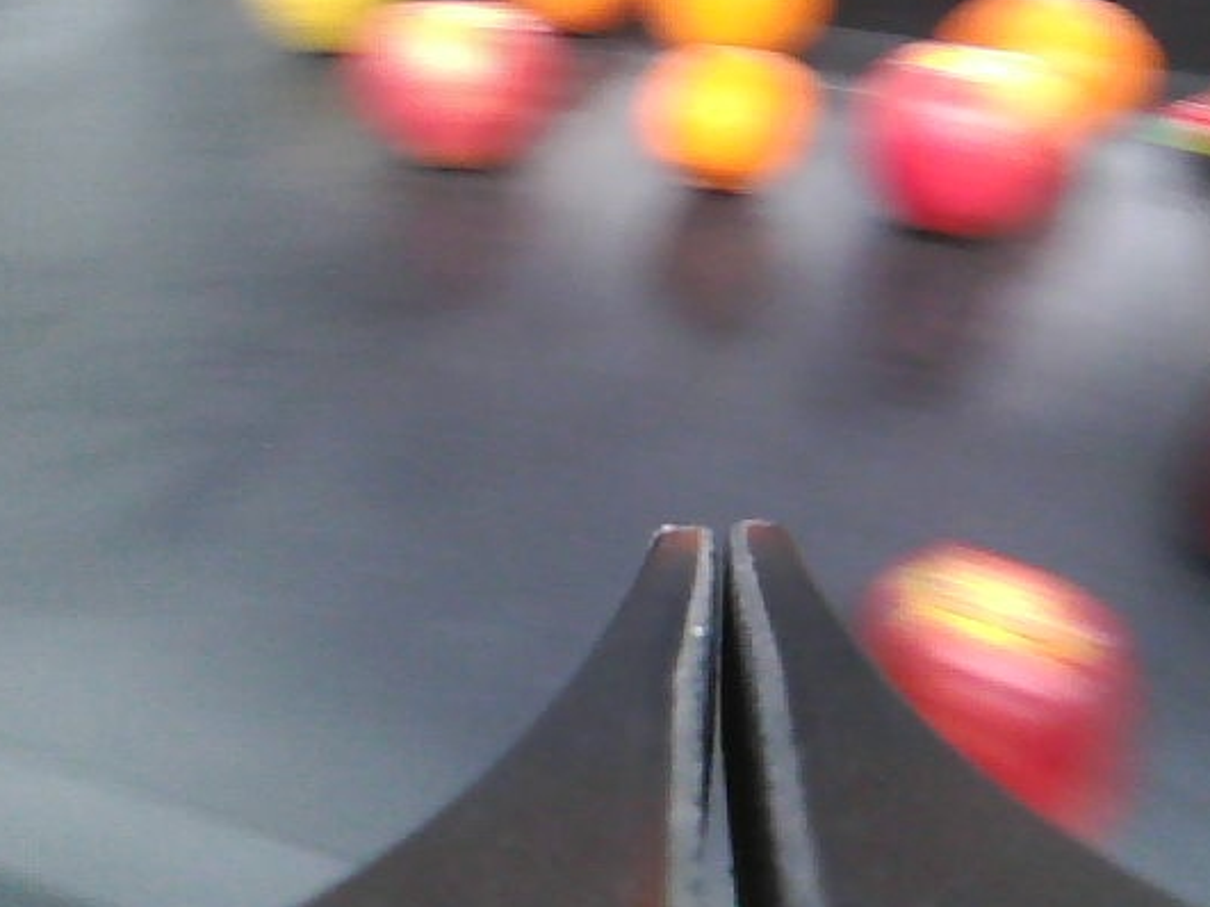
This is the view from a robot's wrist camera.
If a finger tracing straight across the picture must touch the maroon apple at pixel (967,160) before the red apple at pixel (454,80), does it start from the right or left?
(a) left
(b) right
b
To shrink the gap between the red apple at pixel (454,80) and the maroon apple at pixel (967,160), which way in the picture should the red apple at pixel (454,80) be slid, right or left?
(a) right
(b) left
a
